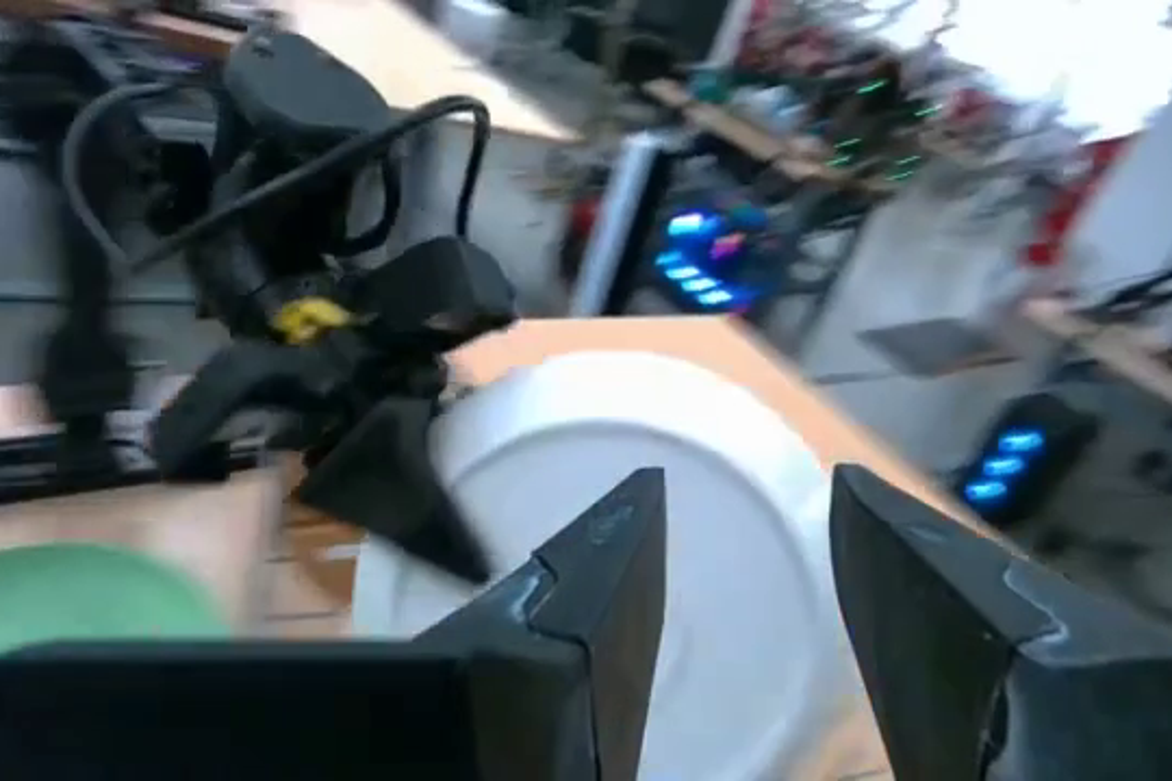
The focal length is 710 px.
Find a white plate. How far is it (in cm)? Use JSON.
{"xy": [736, 647], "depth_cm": 30.3}
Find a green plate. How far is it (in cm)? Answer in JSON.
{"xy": [70, 593], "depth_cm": 58.5}
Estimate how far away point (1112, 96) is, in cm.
436.9
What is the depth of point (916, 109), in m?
3.253
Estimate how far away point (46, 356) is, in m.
0.603
